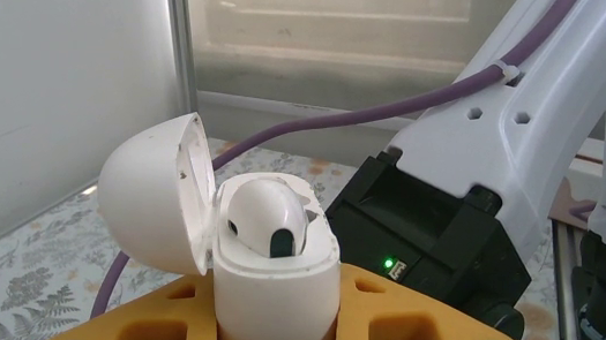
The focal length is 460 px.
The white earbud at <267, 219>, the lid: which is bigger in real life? the lid
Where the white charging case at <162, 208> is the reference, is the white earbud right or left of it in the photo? right
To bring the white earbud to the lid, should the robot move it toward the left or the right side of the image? left
